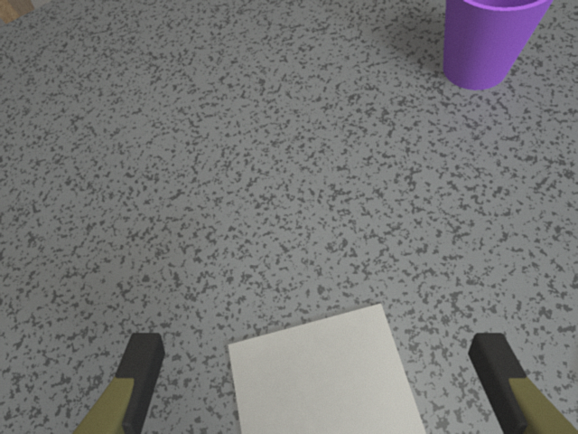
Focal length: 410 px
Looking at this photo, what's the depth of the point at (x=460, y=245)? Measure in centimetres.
It's 27.1 cm away.

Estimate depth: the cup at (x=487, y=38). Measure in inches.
About 10.9 in.

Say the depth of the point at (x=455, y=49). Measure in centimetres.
Estimated at 30.1 cm.

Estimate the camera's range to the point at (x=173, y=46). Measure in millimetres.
405 mm, roughly.

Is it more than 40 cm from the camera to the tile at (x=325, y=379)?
No

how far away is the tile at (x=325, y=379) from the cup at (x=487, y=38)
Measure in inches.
I'd say 9.6 in.

